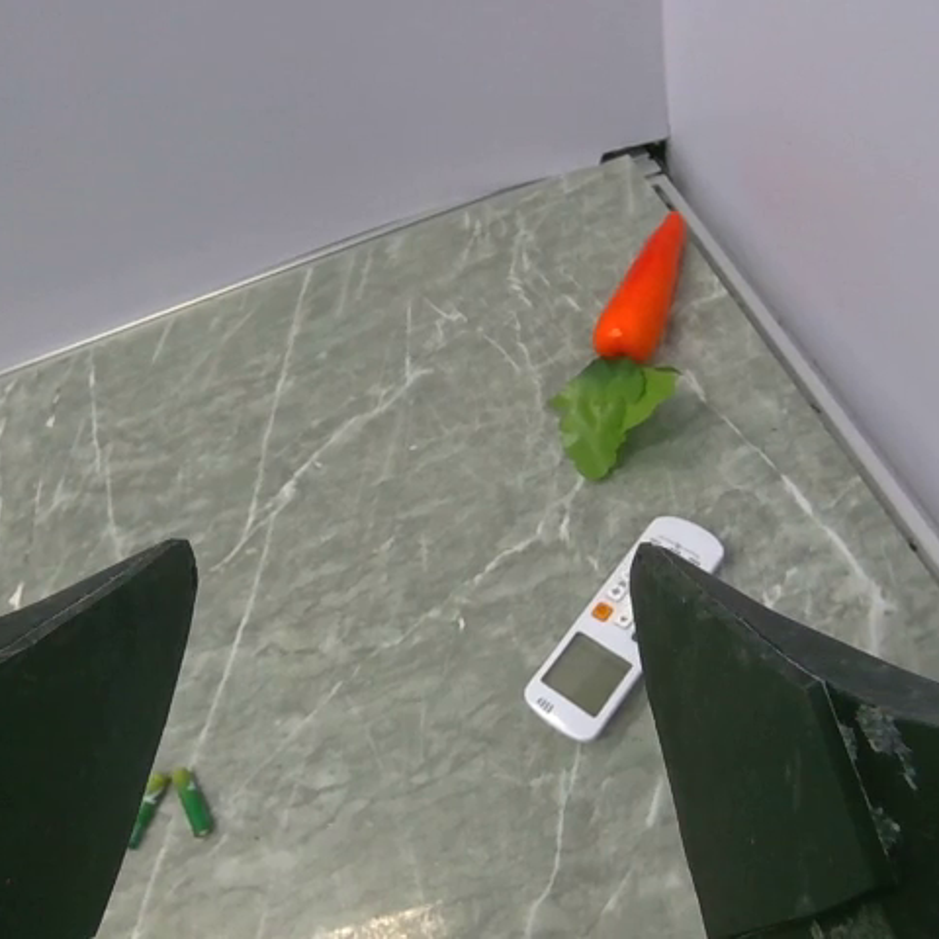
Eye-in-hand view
Do you know how far the fingertips are from the white remote control at x=591, y=670 in m? Just the number.
0.302

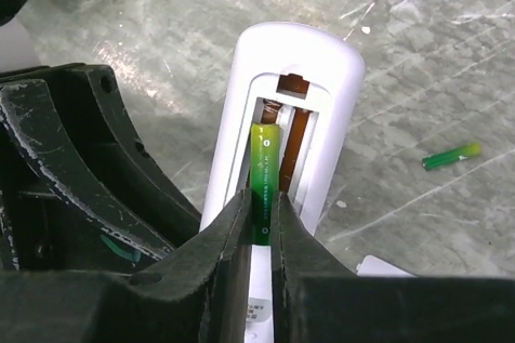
Do you know how far the fingertips are from the green battery at x=265, y=135 in m? Just the number.
0.023

